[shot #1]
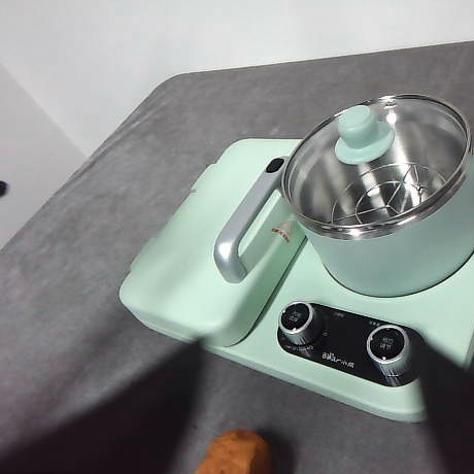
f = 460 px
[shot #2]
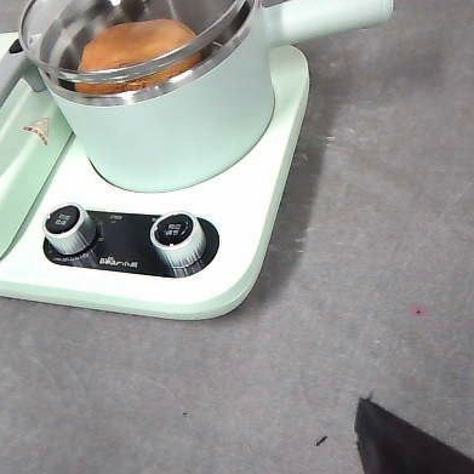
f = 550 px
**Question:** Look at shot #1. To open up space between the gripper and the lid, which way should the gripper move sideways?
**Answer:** left

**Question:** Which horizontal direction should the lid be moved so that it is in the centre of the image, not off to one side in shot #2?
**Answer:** right

